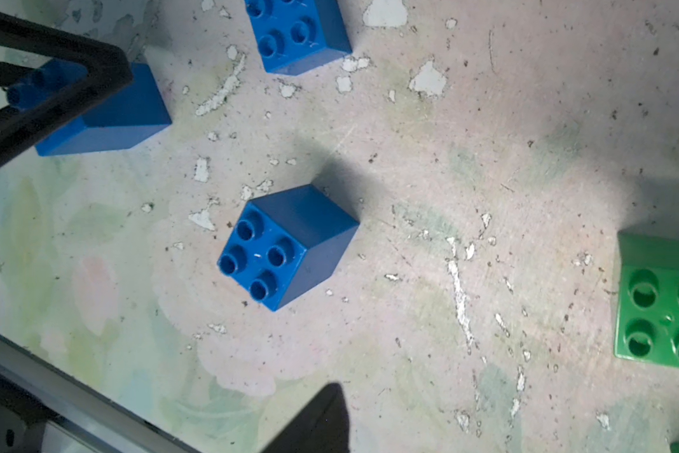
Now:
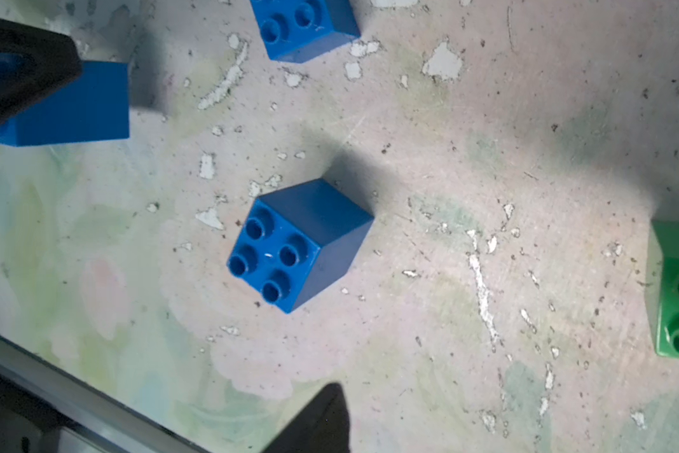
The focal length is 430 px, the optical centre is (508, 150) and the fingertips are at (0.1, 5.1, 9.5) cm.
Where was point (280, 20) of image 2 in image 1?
[277, 36]
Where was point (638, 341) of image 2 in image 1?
[604, 346]
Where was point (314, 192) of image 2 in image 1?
[304, 197]
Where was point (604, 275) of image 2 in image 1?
[574, 283]
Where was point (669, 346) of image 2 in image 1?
[625, 348]
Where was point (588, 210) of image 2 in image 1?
[560, 221]
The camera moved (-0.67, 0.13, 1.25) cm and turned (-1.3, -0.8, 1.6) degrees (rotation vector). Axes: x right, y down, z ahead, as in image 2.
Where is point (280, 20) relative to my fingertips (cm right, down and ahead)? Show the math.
Same point in image 1: (277, 36)
Lens distortion: small, but non-square pixels can throw off triangulation
Estimated depth ≈ 17.0 cm
Right of the camera ≈ -9.1 cm
Down from the camera ≈ -4.8 cm
From the fingertips = (right, down, depth) - fingertips = (-9.1, -4.8, 17.0) - (0.1, 5.1, 9.5) = (-9.2, -9.9, 7.5) cm
Would the fingertips close on that exact spot? no
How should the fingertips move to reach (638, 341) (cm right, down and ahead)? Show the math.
Same point in image 1: (604, 346)
Lens distortion: small
Corrected for the turn = (604, 346) rotated by (1.3, 0.8, -1.6) degrees = (615, 332)
Parallax in x = 615 - 638 = -23 px
Pixels from centre = 615 - 508 = 107 px
Depth = (focal length × move right - pixels from centre × move ahead) / parallax = (430 × (-0.67) - 107 × 1.25) / (-23) = (-288.1 - 133.75) / (-23) = -421.85 / (-23) = 18.3 cm
Right of the camera ≈ 5.5 cm
Down from the camera ≈ 7.6 cm
From the fingertips = (right, down, depth) - fingertips = (5.5, 7.6, 18.3) - (0.1, 5.1, 9.5) = (5.4, 2.5, 8.8) cm
Would the fingertips close on that exact spot? no
